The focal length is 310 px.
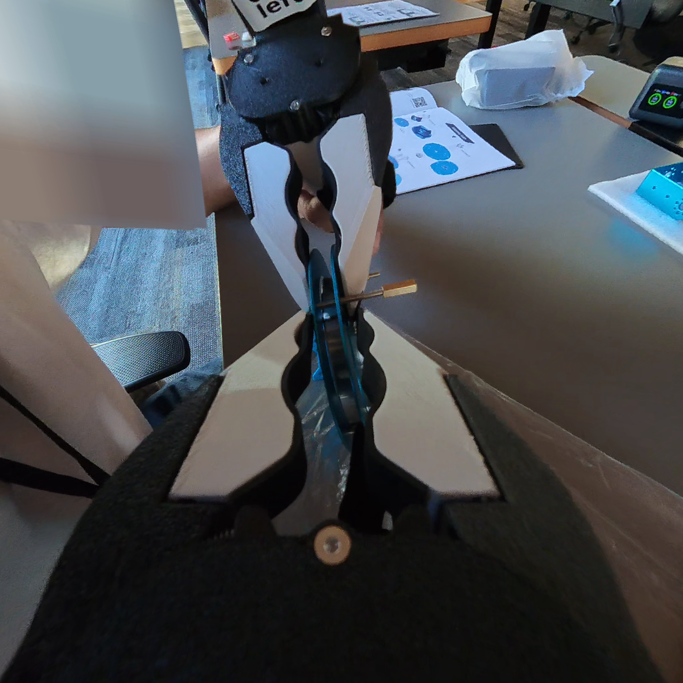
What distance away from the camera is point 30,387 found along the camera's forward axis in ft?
0.603

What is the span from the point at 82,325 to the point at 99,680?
1.674m

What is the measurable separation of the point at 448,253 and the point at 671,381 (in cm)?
19.9

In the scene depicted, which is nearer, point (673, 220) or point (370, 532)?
point (370, 532)

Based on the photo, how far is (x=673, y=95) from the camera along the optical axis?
42.2 cm

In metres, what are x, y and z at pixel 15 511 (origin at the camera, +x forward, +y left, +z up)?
(0.169, 0.179, -0.093)

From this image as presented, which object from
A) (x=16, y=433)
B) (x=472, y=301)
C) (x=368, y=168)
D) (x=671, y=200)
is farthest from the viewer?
(x=671, y=200)

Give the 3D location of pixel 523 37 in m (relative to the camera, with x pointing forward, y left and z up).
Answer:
(3.156, -1.804, 3.007)

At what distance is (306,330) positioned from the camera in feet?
0.394

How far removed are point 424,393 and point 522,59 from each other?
2.089 ft

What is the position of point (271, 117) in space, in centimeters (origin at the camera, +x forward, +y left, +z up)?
(16.4, 3.6, 11.7)

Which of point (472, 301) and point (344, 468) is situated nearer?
point (344, 468)

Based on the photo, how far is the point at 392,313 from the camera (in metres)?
0.283

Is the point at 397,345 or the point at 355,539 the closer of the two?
the point at 355,539

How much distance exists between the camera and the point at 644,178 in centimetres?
37.0

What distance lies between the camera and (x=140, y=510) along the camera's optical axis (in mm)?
59

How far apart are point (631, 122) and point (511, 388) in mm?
508

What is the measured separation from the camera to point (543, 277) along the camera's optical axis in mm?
297

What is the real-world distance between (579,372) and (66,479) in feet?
1.164

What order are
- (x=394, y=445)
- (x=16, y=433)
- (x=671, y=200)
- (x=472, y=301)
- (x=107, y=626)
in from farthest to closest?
(x=671, y=200)
(x=472, y=301)
(x=16, y=433)
(x=394, y=445)
(x=107, y=626)

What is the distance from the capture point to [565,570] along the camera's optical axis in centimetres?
5.2

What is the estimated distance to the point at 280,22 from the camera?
167mm

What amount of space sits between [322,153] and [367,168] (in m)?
0.025
